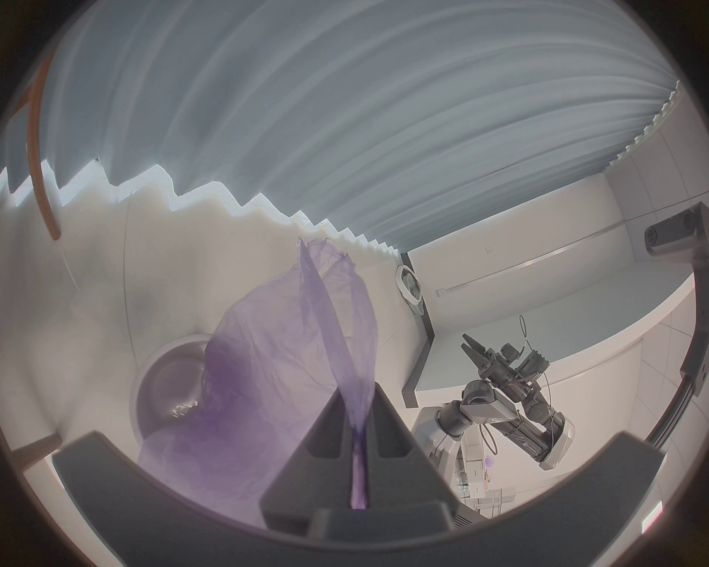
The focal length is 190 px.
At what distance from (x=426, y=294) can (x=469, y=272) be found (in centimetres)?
52.0

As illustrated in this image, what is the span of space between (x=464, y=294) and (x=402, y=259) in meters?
0.775

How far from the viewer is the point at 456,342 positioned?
5.385 ft

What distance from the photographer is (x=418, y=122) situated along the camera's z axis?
457mm

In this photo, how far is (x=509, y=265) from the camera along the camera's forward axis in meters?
1.633

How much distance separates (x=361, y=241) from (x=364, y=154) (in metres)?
0.842

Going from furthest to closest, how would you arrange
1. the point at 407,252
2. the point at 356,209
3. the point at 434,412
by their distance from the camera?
1. the point at 407,252
2. the point at 356,209
3. the point at 434,412

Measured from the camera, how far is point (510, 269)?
5.343 feet

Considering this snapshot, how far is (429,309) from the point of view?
2.049 meters

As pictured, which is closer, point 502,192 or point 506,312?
point 502,192

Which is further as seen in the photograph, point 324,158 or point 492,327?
point 492,327

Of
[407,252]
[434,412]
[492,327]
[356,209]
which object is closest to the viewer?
[434,412]

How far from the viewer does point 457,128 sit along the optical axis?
519 millimetres

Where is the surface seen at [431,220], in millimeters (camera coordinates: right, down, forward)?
(587, -483, 1357)

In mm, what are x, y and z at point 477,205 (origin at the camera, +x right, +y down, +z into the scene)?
(961, -614, 1270)

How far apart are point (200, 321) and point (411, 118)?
822mm

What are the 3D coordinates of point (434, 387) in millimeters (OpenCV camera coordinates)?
(513, 659, 1090)

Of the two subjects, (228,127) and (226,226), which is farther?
(226,226)

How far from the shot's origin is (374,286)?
1330 mm

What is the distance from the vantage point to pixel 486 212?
4.817 ft

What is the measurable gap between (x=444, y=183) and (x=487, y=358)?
87.5 cm

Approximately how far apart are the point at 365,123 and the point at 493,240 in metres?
1.845

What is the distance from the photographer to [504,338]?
1318 mm
